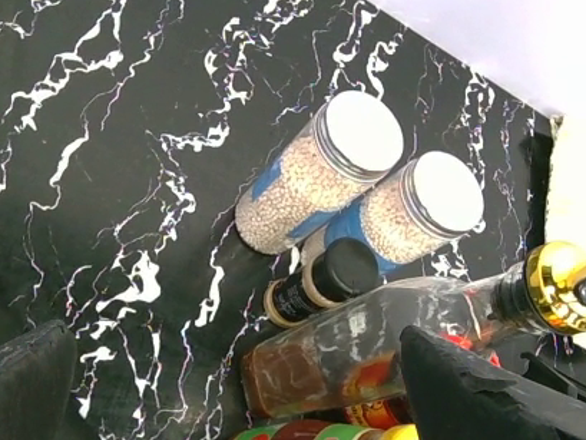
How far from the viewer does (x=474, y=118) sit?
658mm

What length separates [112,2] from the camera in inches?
19.23

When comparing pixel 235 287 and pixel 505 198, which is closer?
pixel 235 287

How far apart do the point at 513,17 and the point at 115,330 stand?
1.723ft

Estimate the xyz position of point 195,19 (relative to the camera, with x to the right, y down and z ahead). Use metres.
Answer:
(-0.091, -0.184, 0.525)

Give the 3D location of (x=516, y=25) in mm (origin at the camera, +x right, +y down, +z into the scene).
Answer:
(238, -208, 636)

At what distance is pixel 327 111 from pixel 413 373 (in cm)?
23.0

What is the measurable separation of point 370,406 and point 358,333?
11.1cm

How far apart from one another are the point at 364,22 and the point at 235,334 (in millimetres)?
388

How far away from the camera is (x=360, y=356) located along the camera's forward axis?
0.912 feet

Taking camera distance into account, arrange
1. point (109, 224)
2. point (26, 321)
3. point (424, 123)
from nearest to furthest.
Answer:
point (26, 321)
point (109, 224)
point (424, 123)

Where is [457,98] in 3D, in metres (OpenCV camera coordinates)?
(0.184, -0.136, 0.658)

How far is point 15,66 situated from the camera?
42.2cm

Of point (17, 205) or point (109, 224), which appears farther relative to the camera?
point (109, 224)

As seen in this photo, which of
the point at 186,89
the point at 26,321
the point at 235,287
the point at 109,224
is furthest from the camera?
the point at 186,89

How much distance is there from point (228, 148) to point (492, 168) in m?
0.31

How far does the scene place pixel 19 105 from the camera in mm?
412

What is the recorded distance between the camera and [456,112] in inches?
25.46

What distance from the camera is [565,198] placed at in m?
0.64

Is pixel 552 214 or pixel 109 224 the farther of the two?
pixel 552 214

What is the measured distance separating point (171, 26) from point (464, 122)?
33.6cm

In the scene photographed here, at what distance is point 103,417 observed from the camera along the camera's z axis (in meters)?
0.35

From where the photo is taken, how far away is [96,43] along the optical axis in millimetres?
465
